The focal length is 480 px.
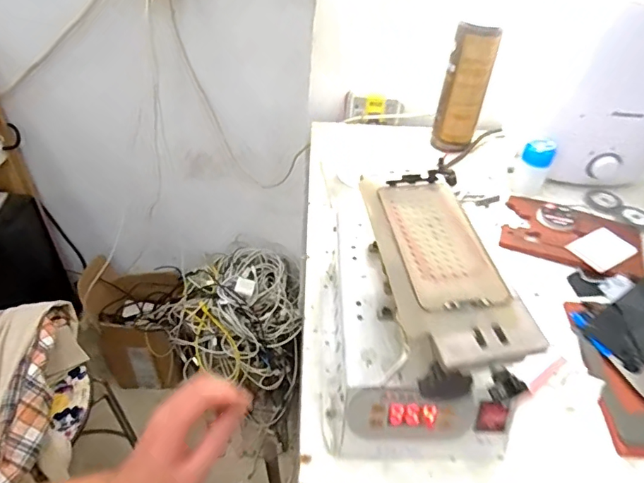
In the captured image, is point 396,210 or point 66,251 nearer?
point 396,210

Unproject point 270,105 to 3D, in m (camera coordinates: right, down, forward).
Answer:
(-0.108, -0.287, 1.020)

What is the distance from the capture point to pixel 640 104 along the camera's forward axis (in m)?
0.600

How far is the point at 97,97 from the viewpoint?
0.973m

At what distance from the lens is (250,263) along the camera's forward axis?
1190 millimetres

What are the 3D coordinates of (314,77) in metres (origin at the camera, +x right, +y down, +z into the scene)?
(-0.012, -0.272, 0.801)

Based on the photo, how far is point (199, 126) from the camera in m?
1.027

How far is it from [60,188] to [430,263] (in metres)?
1.063

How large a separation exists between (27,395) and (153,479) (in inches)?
15.38

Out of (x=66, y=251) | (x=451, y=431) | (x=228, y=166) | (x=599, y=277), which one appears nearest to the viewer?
(x=451, y=431)

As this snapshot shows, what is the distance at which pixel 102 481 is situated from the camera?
1.346 feet

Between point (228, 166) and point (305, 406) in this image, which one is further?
point (228, 166)

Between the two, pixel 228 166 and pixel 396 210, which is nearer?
pixel 396 210

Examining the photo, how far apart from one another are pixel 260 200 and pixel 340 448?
0.826 m

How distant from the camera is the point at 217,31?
2.905 feet

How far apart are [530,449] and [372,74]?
24.21 inches

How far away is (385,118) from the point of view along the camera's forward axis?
80.0cm

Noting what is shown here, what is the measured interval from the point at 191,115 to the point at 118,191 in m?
0.285

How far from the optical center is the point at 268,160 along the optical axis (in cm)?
110.2

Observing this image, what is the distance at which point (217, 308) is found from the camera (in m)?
1.084

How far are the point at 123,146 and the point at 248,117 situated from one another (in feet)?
0.918

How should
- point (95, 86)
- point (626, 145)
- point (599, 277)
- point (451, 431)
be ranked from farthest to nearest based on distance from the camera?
1. point (95, 86)
2. point (626, 145)
3. point (599, 277)
4. point (451, 431)

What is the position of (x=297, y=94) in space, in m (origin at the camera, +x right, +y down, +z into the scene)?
(-0.051, -0.309, 1.013)
